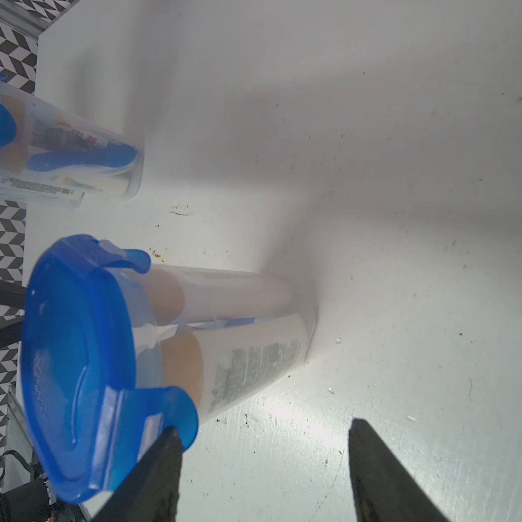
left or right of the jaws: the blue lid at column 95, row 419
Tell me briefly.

Left.

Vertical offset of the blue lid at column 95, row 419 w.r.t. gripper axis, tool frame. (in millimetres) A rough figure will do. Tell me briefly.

Nudge it 9 mm up.

